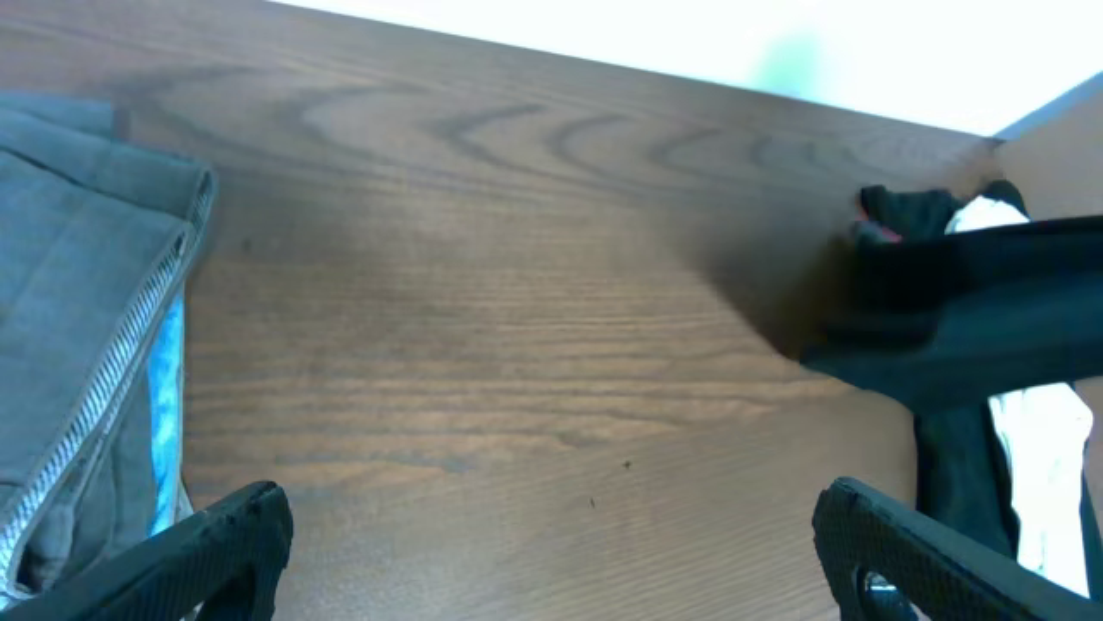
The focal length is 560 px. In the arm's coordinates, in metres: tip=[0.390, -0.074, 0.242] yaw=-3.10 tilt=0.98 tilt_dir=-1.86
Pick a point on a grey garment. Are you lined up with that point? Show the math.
Grey garment: at (105, 200)
Going straight down, the gripper lands at: (348, 554)
Error right in the image ≈ -0.134 m
Error up in the image ≈ 0.136 m
Image right, in the arm's axes = (cos(yaw), sin(yaw)) = (cos(-3.10), sin(-3.10)) = (-0.999, -0.042)
Image up, in the arm's axes = (-sin(yaw), cos(yaw)) = (0.042, -0.999)
Move = error right × image right + error up × image up = -0.134 × (-0.999, -0.042) + 0.136 × (0.042, -0.999) = (0.140, -0.130) m
New position = tip + move = (0.390, -0.074) + (0.140, -0.130) = (0.530, -0.204) m
Distance to move = √(0.140² + (-0.130)²) = 0.191 m
Lined up (within 0.02 m)? 0.191 ≥ 0.02, so no
